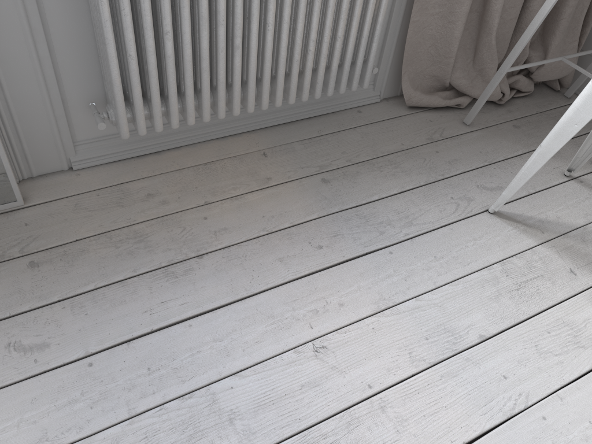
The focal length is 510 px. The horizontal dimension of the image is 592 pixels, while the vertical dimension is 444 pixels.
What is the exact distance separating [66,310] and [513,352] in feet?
3.48

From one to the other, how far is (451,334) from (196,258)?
66cm

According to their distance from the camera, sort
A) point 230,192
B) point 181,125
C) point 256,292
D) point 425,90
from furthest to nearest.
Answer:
point 425,90
point 181,125
point 230,192
point 256,292

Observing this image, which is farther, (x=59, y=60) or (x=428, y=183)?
(x=428, y=183)

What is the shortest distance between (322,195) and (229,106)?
386 mm

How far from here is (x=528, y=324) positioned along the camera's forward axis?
4.24 ft

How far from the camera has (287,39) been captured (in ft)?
4.76

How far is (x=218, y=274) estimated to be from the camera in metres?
1.30

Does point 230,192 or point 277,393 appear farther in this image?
point 230,192

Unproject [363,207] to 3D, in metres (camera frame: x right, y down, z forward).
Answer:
(0.20, -0.04, 1.53)

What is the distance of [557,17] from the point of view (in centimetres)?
185

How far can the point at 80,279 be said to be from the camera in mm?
1250

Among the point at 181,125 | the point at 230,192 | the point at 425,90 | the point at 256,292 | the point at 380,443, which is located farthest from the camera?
the point at 425,90

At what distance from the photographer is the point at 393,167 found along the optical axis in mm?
1682

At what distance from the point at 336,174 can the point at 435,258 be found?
16.4 inches

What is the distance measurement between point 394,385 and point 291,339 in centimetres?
25

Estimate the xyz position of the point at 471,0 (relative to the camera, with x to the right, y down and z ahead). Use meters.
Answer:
(0.57, -0.71, 1.66)

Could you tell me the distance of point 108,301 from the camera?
3.98 feet

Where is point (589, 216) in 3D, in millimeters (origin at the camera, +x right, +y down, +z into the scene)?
(922, -12, 1612)

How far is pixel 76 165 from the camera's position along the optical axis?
59.9 inches

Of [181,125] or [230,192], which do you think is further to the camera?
[181,125]

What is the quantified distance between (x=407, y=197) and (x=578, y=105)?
0.52 m

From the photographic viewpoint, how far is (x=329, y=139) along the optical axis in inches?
69.2
